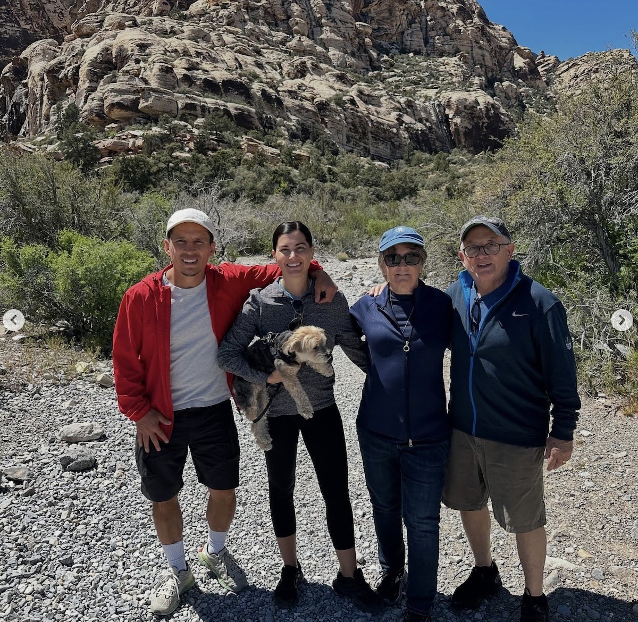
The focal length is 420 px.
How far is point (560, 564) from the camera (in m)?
2.525
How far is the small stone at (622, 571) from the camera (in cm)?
241.2
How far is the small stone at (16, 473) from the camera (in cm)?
325.2
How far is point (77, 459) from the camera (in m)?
3.475
